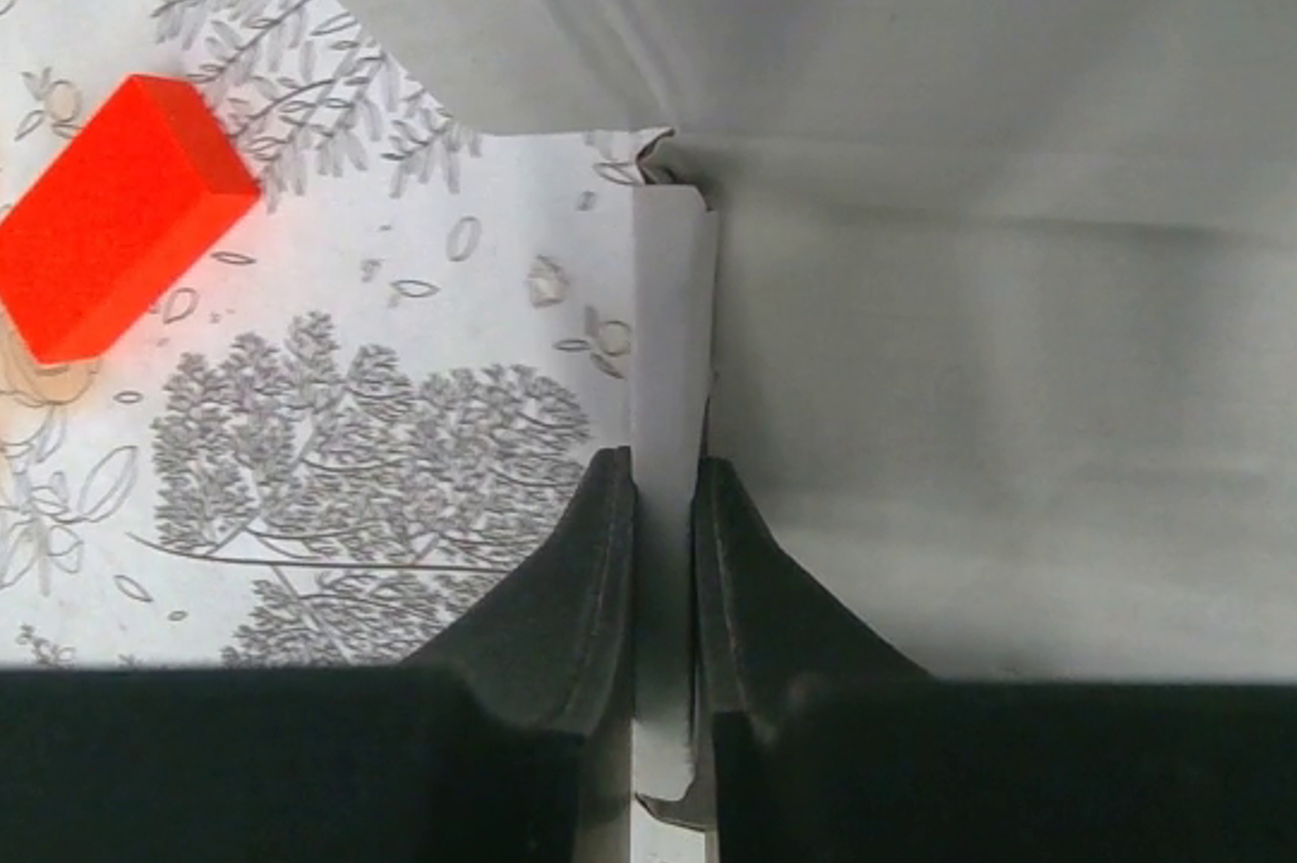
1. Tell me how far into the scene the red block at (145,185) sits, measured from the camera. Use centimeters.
approx. 16.7 centimeters
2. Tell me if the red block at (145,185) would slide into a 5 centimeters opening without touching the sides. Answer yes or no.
yes
